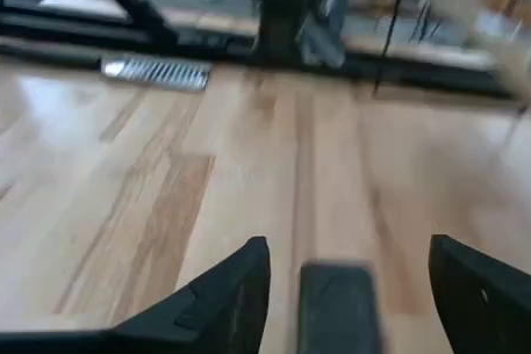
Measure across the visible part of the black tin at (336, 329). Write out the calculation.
Physical span ≈ 3.0 cm
Opposite edges: (298, 329), (380, 329)
Span in pixels = 380 - 298 = 82 px
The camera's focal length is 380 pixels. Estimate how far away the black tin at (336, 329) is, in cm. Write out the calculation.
Depth = focal length × physical span / span in pixels = 380 × 3.0 / 82 = 13.9 cm
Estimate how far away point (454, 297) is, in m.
0.090
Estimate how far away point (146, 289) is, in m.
0.226
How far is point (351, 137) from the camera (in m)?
0.390
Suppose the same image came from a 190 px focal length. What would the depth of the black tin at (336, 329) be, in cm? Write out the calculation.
Depth = focal length × physical span / span in pixels = 190 × 3.0 / 82 = 7.0 cm
